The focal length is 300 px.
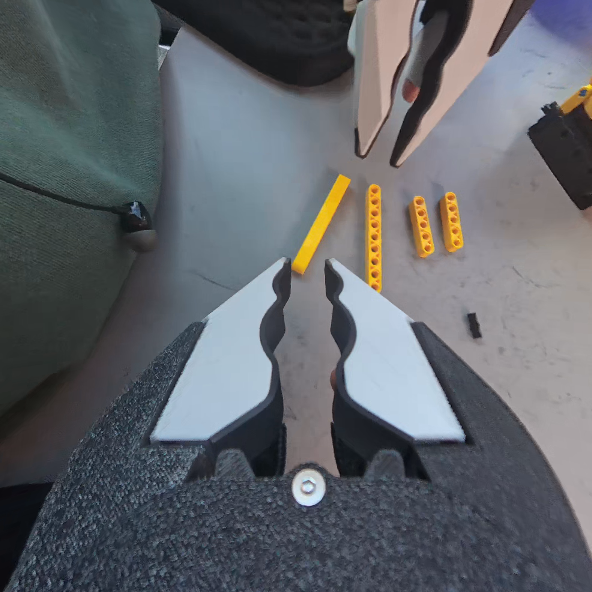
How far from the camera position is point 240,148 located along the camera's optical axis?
0.195 metres

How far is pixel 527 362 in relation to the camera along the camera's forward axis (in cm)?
18.2

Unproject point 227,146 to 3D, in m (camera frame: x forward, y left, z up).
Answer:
(0.195, 0.043, 0.096)

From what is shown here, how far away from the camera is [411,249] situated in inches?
7.54

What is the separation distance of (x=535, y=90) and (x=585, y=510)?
30.1 cm

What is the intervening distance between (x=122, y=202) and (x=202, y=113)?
100mm

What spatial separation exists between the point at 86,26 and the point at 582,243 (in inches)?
13.10

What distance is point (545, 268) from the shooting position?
7.82 inches

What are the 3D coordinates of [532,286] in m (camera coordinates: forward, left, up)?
(0.194, -0.159, 0.006)

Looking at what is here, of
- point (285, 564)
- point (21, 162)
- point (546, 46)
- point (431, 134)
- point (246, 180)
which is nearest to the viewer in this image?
point (285, 564)

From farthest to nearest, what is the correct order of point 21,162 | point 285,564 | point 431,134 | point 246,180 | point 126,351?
point 431,134 → point 246,180 → point 126,351 → point 21,162 → point 285,564

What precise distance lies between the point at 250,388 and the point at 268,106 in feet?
0.654

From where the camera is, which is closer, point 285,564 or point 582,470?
point 285,564

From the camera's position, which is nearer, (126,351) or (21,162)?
(21,162)

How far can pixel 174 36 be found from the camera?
0.220 metres

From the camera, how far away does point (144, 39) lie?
175 mm

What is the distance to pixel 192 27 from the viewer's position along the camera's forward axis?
0.694 ft

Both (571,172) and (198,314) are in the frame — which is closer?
(198,314)

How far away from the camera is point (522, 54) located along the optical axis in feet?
0.792

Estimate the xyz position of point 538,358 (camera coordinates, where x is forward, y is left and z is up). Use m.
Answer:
(0.183, -0.154, -0.040)

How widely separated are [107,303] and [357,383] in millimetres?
126

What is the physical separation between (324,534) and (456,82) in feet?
0.630

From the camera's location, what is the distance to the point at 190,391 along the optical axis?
0.244 feet
